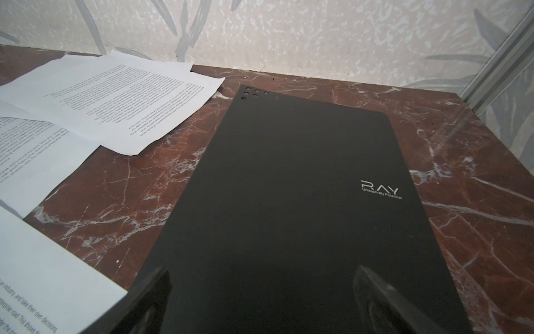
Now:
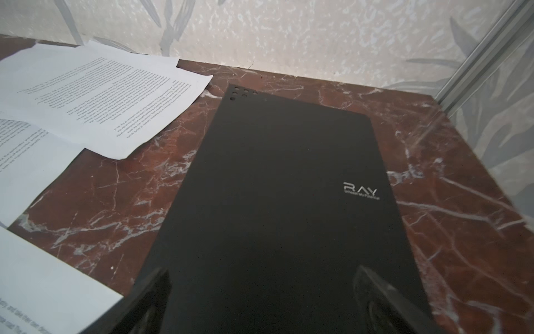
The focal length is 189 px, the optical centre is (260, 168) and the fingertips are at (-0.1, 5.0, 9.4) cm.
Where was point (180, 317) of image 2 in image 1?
[181, 314]
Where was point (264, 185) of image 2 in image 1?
[274, 182]
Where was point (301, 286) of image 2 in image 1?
[313, 289]
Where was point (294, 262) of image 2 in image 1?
[305, 263]
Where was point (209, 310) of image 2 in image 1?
[212, 309]
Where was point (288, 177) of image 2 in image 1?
[300, 175]
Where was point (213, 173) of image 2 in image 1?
[221, 169]
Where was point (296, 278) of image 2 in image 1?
[307, 280]
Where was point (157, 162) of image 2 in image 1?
[167, 159]
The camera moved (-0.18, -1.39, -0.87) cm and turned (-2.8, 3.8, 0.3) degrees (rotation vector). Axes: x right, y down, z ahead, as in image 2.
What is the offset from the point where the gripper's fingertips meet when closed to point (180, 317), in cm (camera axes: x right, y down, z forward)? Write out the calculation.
Match in image 1: (181, 314)
Lens distortion: small, but non-square pixels can throw off triangulation
Depth by eye ≈ 13.3 cm
Right of the camera ≈ -5.6 cm
Down from the camera ≈ 9.9 cm
Offset = (right, down, depth) - fingertips = (-5.6, 9.9, 13.3) - (-0.1, 5.0, 9.4) = (-5.5, 4.9, 3.9) cm
If I closed now, would that point be between the fingertips? no
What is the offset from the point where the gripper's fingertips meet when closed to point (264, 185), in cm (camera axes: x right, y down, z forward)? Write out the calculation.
Match in image 1: (274, 182)
Lens distortion: small
Corrected for the turn = (274, 182) rotated by (2.8, -3.8, -0.3) degrees = (261, 173)
Shift in y = 173 - 185 = -12 px
Pixels from centre = 173 - 168 = 5 px
Depth = (focal length * move down - pixels from centre * move ahead) / shift = (189 * (-1.39) - 5 * (-0.87)) / (-12) = (-262.71 - (-4.35)) / (-12) = -258.36 / (-12) = 21.5 cm
Right of the camera = (x - centre x) * depth / focal length = (264 - 260) * 21.5 / 189 = 0.5 cm
Down from the camera = (y - centre y) * depth / focal length = (185 - 168) * 21.5 / 189 = 1.9 cm
Offset = (right, down, depth) - fingertips = (0.5, 1.9, 21.5) - (-0.1, 5.0, 9.4) = (0.6, -3.1, 12.1) cm
If I closed now, would that point be between the fingertips? no
